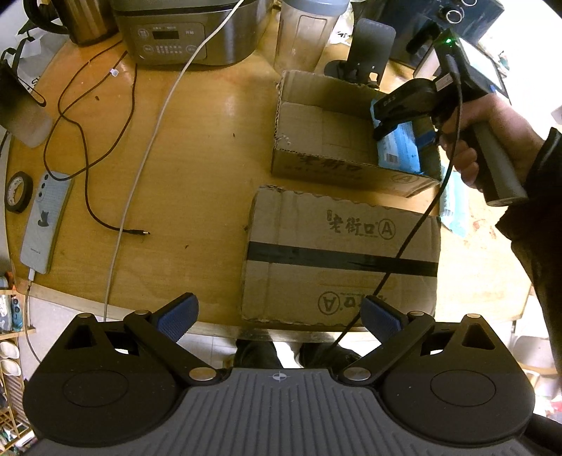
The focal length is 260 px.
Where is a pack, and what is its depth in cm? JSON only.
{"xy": [400, 147], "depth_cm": 30.2}
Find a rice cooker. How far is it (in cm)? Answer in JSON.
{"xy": [183, 31], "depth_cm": 23.3}
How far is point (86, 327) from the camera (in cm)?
7.1
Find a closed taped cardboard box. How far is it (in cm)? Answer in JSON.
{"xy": [337, 259], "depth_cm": 24.3}
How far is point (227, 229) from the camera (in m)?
0.31
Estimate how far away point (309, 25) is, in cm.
24.8
